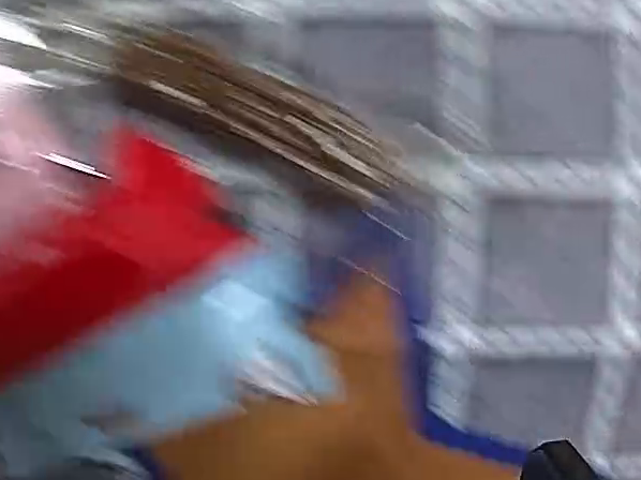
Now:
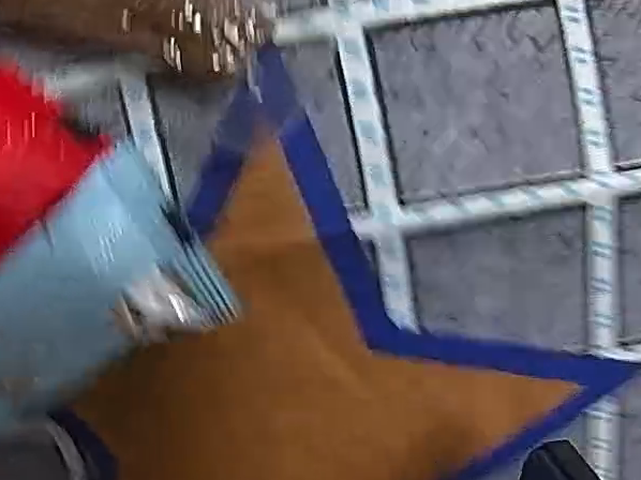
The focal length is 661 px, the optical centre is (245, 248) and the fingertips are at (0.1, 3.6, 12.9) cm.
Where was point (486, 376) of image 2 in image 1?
[502, 469]
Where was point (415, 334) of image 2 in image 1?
[459, 431]
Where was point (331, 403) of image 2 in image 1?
[375, 473]
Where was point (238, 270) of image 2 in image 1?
[329, 358]
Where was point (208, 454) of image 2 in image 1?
out of view
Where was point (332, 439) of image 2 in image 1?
out of view
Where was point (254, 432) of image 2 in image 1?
out of view
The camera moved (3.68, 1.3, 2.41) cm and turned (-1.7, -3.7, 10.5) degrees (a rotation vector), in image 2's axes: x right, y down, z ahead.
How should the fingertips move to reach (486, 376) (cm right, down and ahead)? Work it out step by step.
Match in image 1: (502, 469)
Lens distortion: too large to triangulate
Estimated depth ≈ 13.2 cm
Right of the camera ≈ 5.1 cm
Down from the camera ≈ 2.7 cm
From the fingertips = (right, down, depth) − fingertips = (5.1, 2.7, 13.2) − (0.1, 3.6, 12.9) = (5.0, -0.9, 0.3) cm
Between the fingers? maybe
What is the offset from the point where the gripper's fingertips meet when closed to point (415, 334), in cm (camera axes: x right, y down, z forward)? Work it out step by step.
Match in image 1: (459, 431)
Lens distortion: too large to triangulate
Estimated depth ≈ 13.3 cm
Right of the camera = (x − centre x) × depth / focal length = (415 − 245) × 13.3 / 661 = 3.4 cm
Down from the camera = (y − centre y) × depth / focal length = (334 − 248) × 13.3 / 661 = 1.7 cm
From the fingertips = (right, down, depth) − fingertips = (3.4, 1.7, 13.3) − (0.1, 3.6, 12.9) = (3.3, -1.9, 0.4) cm
Between the fingers? maybe
